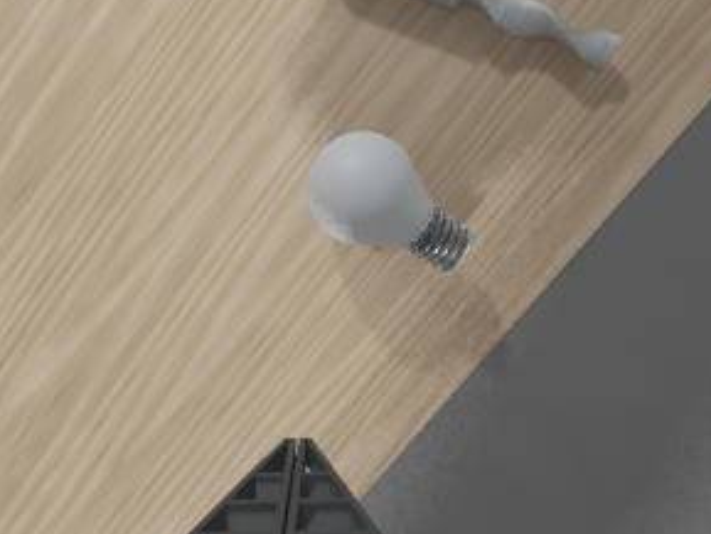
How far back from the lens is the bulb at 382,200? I'd estimate 17.7 centimetres.
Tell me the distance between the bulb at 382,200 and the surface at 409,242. The distance is about 1.9 centimetres.
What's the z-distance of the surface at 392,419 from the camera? Roughly 22.2 centimetres from the viewpoint.
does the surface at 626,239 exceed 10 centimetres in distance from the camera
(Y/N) Y
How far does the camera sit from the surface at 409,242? Approximately 19.0 centimetres.
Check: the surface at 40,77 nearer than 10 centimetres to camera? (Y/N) N
